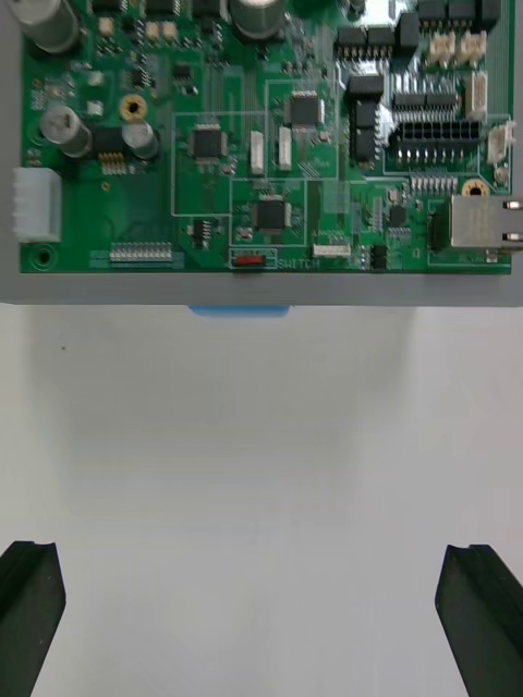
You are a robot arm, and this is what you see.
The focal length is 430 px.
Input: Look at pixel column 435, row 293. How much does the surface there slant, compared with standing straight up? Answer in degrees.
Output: 82°
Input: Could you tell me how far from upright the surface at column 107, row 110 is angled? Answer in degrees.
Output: 86°
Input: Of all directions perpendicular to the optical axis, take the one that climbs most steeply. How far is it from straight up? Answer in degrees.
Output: 88°
